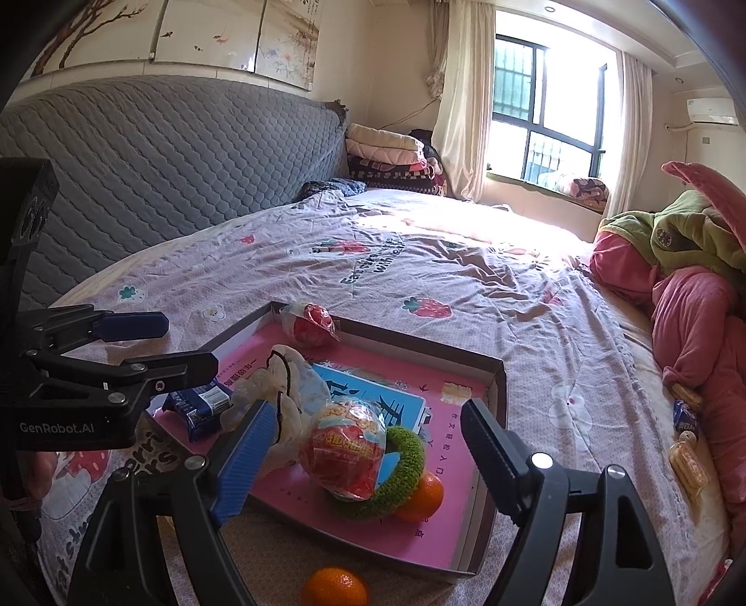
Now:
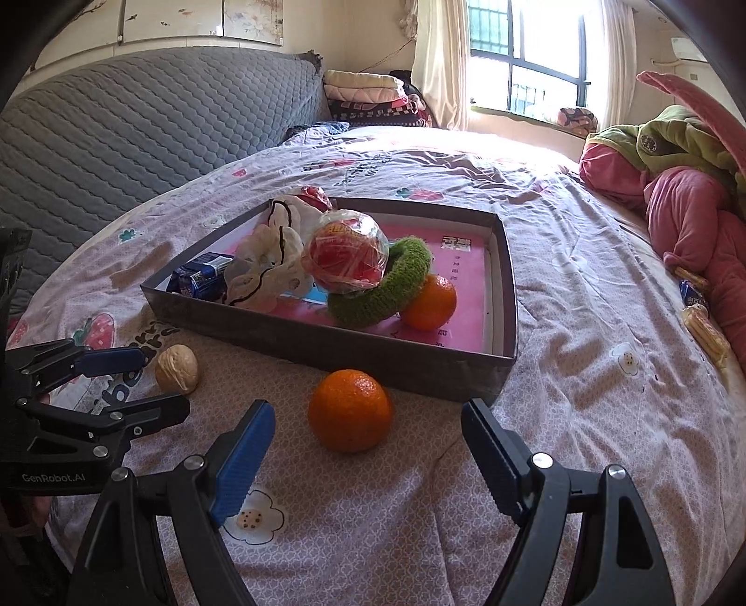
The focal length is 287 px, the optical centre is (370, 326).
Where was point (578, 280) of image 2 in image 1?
[570, 440]
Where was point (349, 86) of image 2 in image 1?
[370, 144]
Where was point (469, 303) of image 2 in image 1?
[456, 483]
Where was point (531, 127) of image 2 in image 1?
[543, 198]
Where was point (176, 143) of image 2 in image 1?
[190, 187]
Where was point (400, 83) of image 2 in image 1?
[420, 145]
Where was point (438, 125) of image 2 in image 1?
[453, 191]
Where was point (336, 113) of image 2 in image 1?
[354, 169]
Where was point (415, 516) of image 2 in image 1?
out of view
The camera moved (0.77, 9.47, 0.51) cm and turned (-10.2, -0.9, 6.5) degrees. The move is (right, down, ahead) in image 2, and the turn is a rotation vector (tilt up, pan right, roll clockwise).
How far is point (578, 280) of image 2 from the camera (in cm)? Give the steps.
Match in image 1: (570, 440)
Lens distortion: too large to triangulate
Estimated depth ≈ 22.3 cm
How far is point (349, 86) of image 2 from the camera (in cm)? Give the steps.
Match in image 1: (370, 144)
Lens distortion: too large to triangulate
Estimated depth ≈ 136.2 cm
